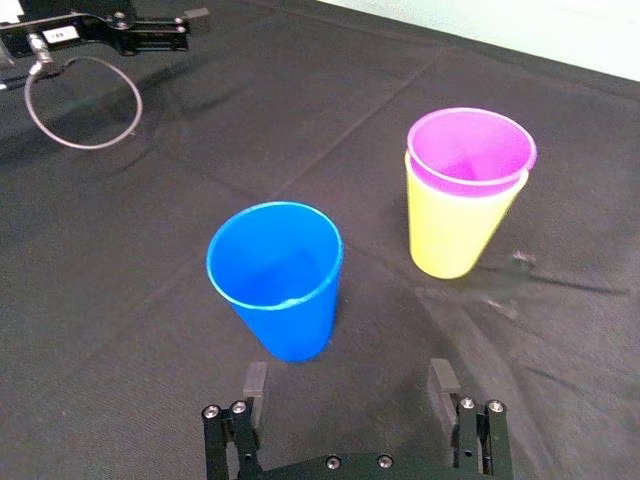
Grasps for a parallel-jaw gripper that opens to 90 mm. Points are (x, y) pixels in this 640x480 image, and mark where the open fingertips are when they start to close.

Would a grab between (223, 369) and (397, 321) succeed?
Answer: No

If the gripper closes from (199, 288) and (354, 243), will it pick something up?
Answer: Yes

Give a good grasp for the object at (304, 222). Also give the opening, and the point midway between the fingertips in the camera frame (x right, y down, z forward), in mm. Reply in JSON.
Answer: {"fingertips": [[203, 306], [360, 260]], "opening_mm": 85, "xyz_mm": [-21, 19, 206]}

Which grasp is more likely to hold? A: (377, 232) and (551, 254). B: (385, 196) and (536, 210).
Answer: B

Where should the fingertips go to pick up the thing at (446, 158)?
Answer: [[387, 170], [539, 200]]

